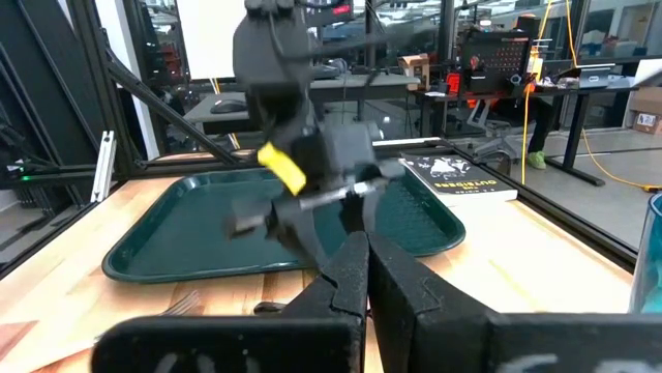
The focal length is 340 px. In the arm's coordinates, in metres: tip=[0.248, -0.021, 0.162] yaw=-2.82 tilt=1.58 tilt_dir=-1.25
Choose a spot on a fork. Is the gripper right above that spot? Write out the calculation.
Fork: at (189, 300)
Spot straight below the gripper: below the picture
Error right in the picture ≈ -0.173 m
Error up in the picture ≈ 0.201 m
Picture right, in the arm's axes = (cos(yaw), sin(yaw)) = (cos(-2.82), sin(-2.82)) = (-0.949, -0.316)
Picture up, in the arm's axes = (-sin(yaw), cos(yaw)) = (0.316, -0.949)
Move = error right * picture right + error up * picture up = -0.173 * (-0.949, -0.316) + 0.201 * (0.316, -0.949) = (0.228, -0.136) m
Target = tip + move = (0.248, -0.021) + (0.228, -0.136) = (0.476, -0.157) m
Length of the move = sqrt(0.228^2 + (-0.136)^2) = 0.265 m
Lined up (within 0.02 m)? 0.265 >= 0.02, so no
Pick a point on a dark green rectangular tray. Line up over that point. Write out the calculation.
Dark green rectangular tray: at (176, 248)
Spot straight below the gripper: below the picture
Error right in the picture ≈ -0.232 m
Error up in the picture ≈ 0.302 m
Picture right, in the arm's axes = (cos(yaw), sin(yaw)) = (cos(-2.82), sin(-2.82)) = (-0.949, -0.316)
Picture up, in the arm's axes = (-sin(yaw), cos(yaw)) = (0.316, -0.949)
Move = error right * picture right + error up * picture up = -0.232 * (-0.949, -0.316) + 0.302 * (0.316, -0.949) = (0.316, -0.213) m
Target = tip + move = (0.248, -0.021) + (0.316, -0.213) = (0.564, -0.234) m
Length of the move = sqrt(0.316^2 + (-0.213)^2) = 0.381 m
Already lined up (within 0.02 m)? 0.381 >= 0.02, so no
